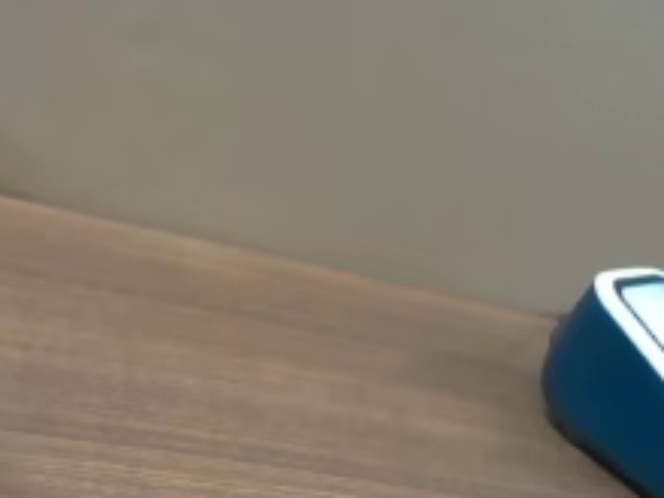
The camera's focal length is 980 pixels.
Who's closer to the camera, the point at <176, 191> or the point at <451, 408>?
The point at <451, 408>
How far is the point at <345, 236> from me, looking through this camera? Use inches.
26.0 inches
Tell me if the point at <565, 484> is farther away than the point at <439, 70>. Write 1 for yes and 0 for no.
0
